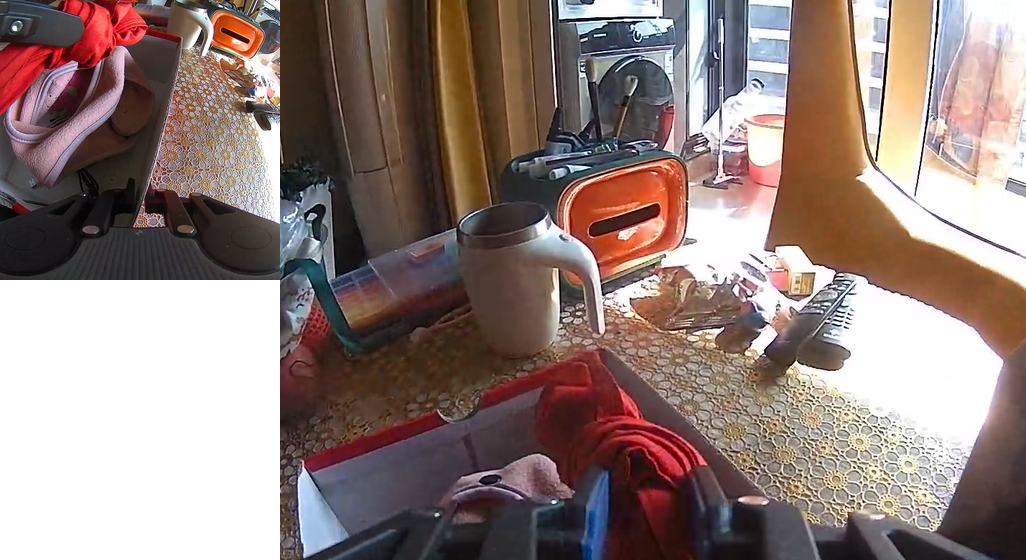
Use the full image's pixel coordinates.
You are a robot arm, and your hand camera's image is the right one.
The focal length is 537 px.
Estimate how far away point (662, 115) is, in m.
2.000
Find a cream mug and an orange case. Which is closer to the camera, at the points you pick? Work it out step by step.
Cream mug: at (514, 287), depth ≈ 45.3 cm
Orange case: at (629, 220), depth ≈ 57.7 cm
Depths: 45.3 < 57.7
Closer to the camera: cream mug
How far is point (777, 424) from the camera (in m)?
0.425
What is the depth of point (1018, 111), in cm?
168.8
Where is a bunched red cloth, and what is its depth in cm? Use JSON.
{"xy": [642, 474], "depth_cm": 13.6}
